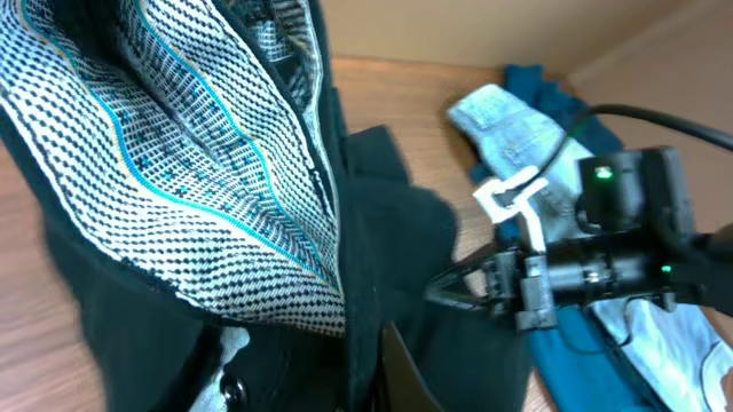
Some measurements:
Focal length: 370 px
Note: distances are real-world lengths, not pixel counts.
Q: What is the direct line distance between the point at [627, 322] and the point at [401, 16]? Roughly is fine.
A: 45cm
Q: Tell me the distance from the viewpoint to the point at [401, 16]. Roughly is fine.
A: 42cm
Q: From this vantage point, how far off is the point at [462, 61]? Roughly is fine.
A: 58cm
